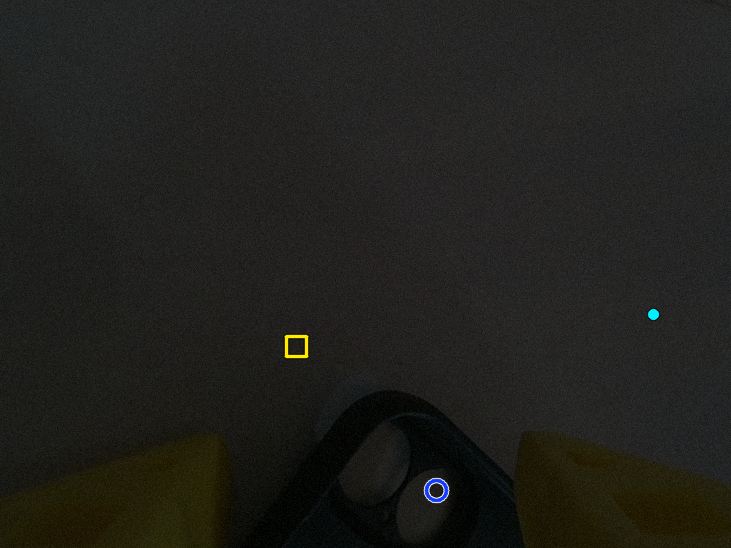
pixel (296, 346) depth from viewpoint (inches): 4.1
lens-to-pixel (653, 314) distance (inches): 6.5
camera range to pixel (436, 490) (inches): 4.8
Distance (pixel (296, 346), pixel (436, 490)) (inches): 1.8
